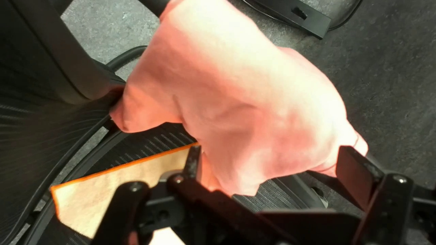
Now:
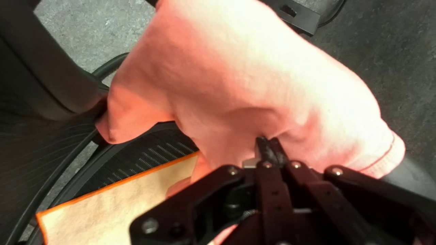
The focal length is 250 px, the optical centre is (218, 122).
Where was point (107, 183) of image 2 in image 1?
[114, 165]
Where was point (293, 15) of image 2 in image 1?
[304, 17]
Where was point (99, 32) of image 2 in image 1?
[116, 24]
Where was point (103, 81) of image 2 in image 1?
[116, 72]
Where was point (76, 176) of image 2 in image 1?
[87, 156]
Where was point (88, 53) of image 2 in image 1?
[105, 44]
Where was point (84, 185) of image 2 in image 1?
[94, 165]
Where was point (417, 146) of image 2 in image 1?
[422, 155]
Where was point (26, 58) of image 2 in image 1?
[54, 53]
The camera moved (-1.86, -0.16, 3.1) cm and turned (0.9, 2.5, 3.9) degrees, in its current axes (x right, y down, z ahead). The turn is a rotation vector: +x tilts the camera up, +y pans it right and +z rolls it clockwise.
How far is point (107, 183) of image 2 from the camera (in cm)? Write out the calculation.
Match in image 1: (114, 165)
Lens distortion: small
Corrected for the turn = (114, 165) rotated by (-0.9, -2.5, -3.9) degrees = (104, 177)
Parallax in y = 177 − 183 = -6 px, too small to triangulate
Depth ≈ 38.3 cm
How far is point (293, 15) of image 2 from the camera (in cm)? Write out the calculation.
Match in image 1: (304, 17)
Lens distortion: small
Corrected for the turn = (304, 17) rotated by (-0.9, -2.5, -3.9) degrees = (284, 18)
Parallax in x = 284 − 293 = -9 px, too small to triangulate
Depth ≈ 77.2 cm
